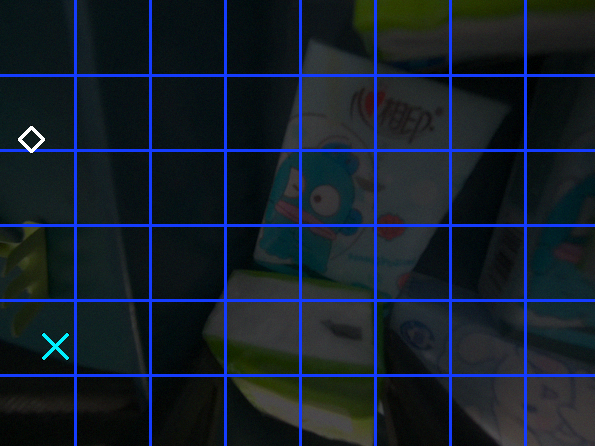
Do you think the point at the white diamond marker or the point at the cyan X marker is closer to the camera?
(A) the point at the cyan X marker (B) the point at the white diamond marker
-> (B)
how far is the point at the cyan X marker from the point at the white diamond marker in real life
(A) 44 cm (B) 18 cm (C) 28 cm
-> (B)
